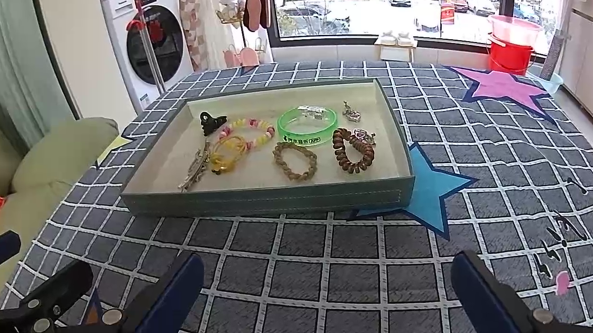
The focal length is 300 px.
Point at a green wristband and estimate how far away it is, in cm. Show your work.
Position in the image: (292, 131)
Endpoints: (277, 126), (336, 126)
Apparent size = 336 - 277 = 59 px
Real size ~ 7.3 cm
Distance from the camera = focal length * real size / apparent size = 300 * 7.3 / 59 = 37.1 cm
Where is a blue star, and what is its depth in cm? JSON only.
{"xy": [433, 185], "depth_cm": 27.4}
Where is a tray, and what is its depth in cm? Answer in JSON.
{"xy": [175, 144], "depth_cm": 36.7}
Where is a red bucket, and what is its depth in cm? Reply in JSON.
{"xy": [508, 58], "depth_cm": 150.9}
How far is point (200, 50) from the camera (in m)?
1.807
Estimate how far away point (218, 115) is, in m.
0.408
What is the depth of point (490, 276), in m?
0.080
